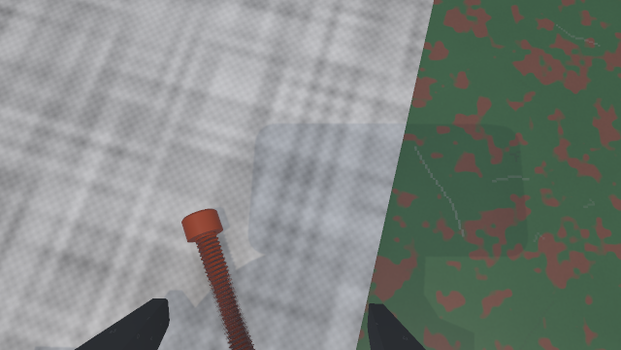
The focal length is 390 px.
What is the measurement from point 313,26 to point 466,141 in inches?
2.25

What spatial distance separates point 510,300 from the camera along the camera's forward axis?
0.330ft

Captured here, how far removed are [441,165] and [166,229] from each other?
78mm

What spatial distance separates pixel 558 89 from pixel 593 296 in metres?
0.058

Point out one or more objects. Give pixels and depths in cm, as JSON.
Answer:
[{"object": "bolt", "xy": [213, 262], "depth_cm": 9.6}]

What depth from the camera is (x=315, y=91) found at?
0.114 metres

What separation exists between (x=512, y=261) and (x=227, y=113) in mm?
88

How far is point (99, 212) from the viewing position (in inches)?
4.16

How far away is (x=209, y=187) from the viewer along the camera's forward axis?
0.352ft

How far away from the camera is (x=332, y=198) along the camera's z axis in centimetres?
10.6

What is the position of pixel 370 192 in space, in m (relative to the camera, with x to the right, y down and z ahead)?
(0.016, 0.005, 0.107)

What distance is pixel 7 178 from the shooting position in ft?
0.354

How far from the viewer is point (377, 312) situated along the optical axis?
8.8cm

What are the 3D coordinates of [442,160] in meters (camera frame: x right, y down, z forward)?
(0.037, -0.004, 0.110)

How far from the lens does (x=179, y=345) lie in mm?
97
